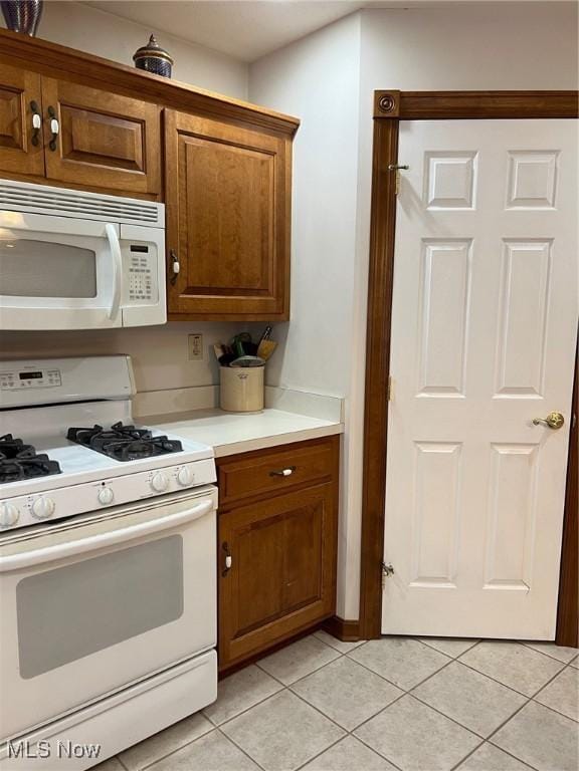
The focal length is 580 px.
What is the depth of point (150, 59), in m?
2.070
